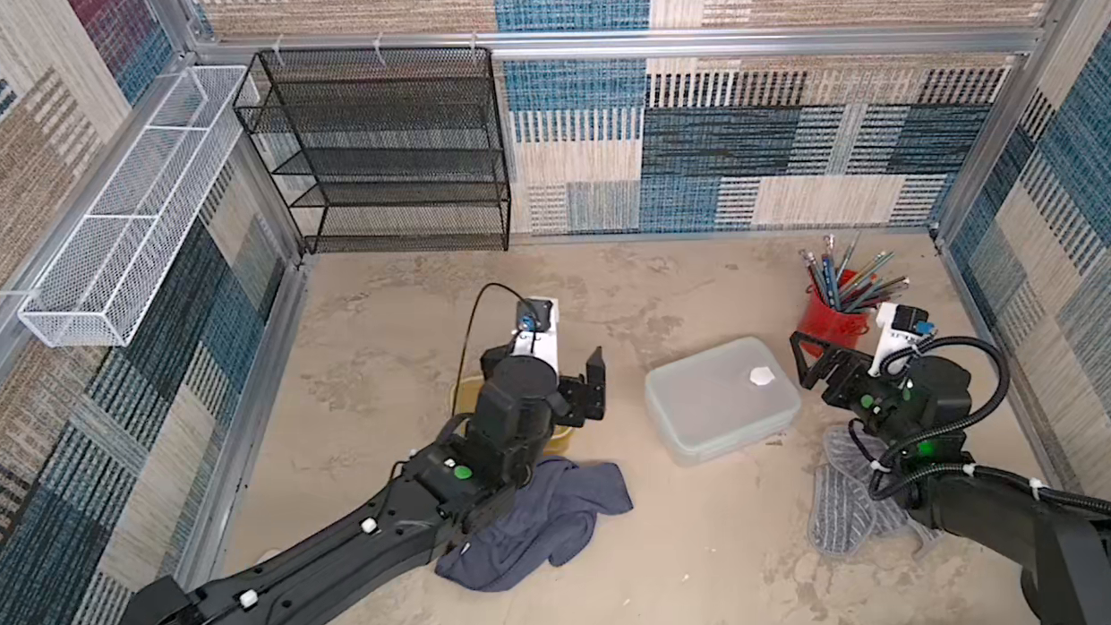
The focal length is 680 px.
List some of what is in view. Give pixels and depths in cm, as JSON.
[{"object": "black mesh shelf rack", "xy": [359, 149], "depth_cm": 111.3}]
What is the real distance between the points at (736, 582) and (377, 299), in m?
0.727
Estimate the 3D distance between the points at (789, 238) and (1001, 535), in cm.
74.1
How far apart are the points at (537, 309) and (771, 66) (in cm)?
59.7
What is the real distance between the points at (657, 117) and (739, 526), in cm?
63.0
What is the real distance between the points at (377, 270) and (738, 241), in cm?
64.9
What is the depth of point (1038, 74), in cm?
99.0
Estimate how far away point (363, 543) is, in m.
0.506
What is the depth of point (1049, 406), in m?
1.001
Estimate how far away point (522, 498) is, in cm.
87.7
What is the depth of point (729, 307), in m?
1.137
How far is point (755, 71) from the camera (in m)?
1.029
